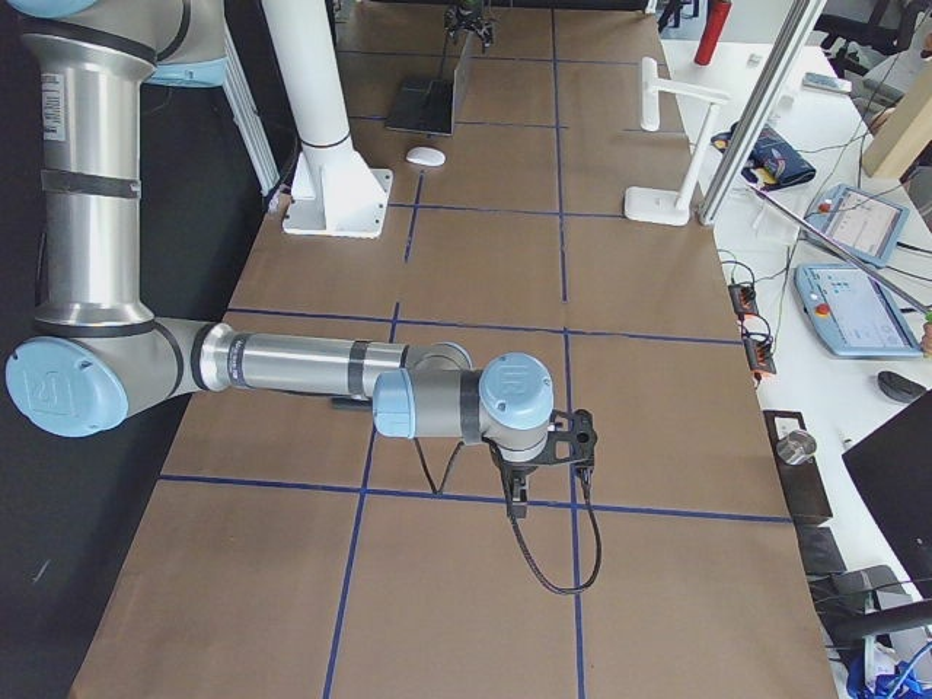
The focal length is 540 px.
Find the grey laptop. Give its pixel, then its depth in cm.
(425, 107), 174.7 cm
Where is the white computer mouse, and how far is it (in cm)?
(424, 156), 157.7 cm
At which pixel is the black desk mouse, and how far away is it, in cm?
(902, 389), 124.6 cm
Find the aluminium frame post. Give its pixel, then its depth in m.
(797, 25), 1.022 m
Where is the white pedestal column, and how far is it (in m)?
(335, 191), 1.378 m
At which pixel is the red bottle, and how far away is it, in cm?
(714, 22), 201.2 cm
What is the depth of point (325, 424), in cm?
110.4
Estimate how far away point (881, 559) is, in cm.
104.9
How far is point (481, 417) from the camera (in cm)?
56.3
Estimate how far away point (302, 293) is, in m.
1.307
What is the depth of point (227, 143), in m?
1.391
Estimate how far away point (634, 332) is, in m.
1.240
